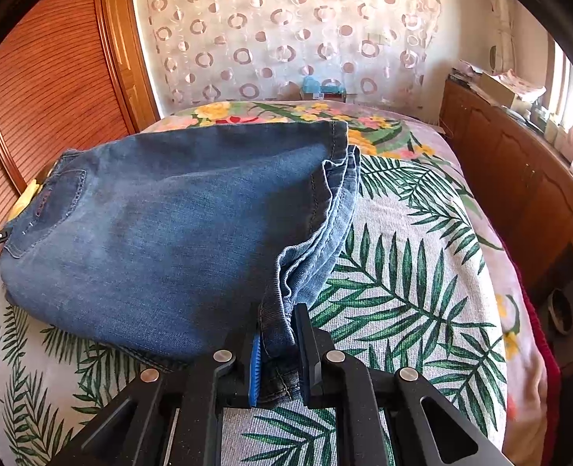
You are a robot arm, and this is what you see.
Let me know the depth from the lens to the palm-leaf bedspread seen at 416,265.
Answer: About 140 millimeters.
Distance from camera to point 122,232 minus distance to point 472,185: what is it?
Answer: About -959 millimeters.
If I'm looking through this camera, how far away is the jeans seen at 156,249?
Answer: About 138 millimeters.
